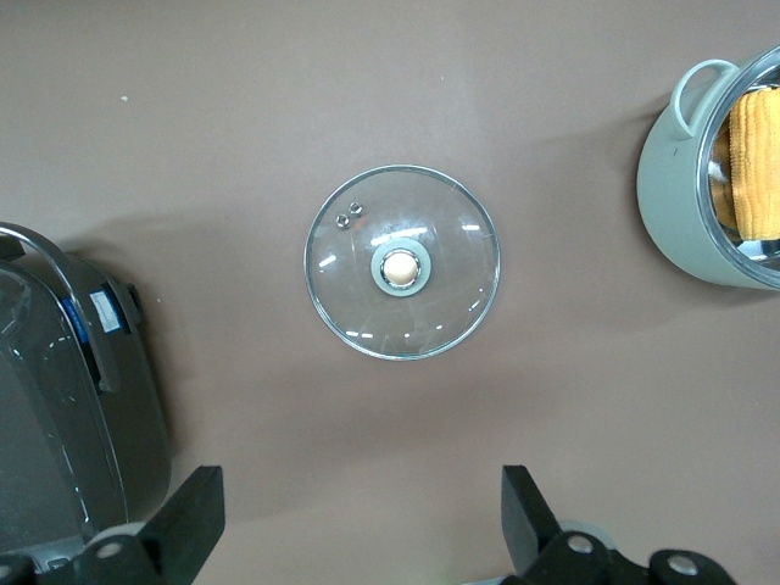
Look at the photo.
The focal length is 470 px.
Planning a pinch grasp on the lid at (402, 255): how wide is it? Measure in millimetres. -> 239 millimetres
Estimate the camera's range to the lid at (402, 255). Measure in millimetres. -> 561 millimetres
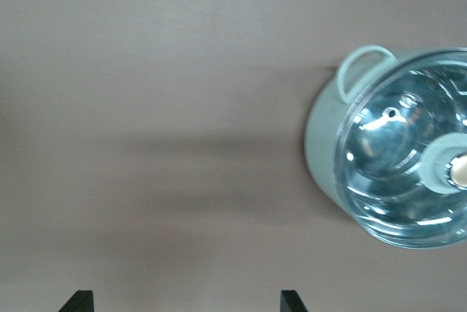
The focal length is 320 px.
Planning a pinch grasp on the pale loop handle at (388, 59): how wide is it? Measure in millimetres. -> 40 millimetres
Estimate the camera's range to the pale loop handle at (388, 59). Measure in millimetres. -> 364 millimetres
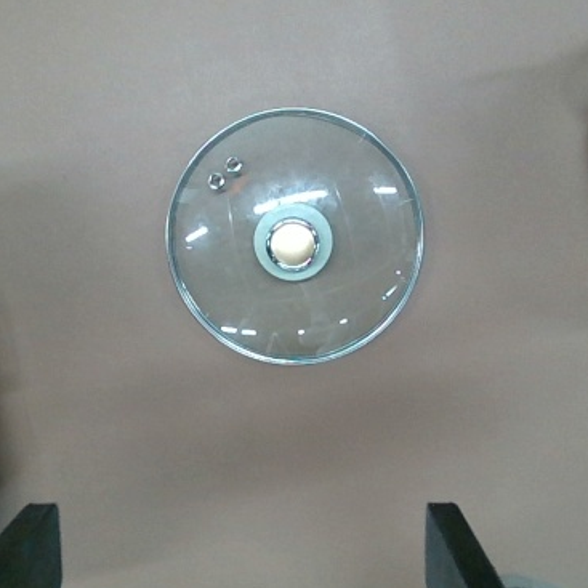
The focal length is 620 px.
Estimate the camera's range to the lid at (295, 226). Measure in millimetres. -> 561 millimetres
